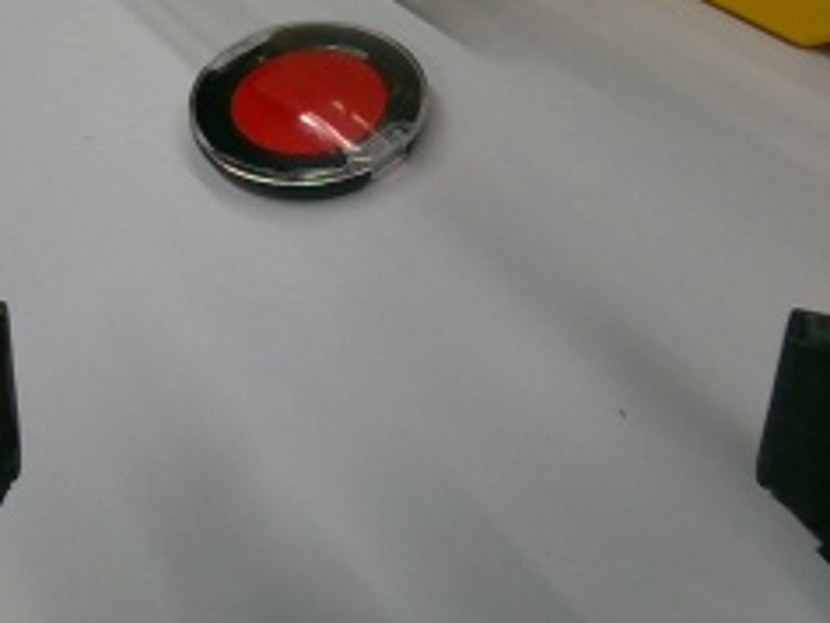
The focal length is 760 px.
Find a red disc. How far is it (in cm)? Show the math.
Pixel: (309, 103)
Endpoints: (232, 103), (386, 103)
Size in pixels = 386 - 232 = 154 px
Real size: about 4.0 cm
Depth = focal length * real size / size in pixels = 760 * 4.0 / 154 = 19.7 cm
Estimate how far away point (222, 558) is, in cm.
13.5
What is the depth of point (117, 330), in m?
0.17
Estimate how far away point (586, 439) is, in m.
0.14
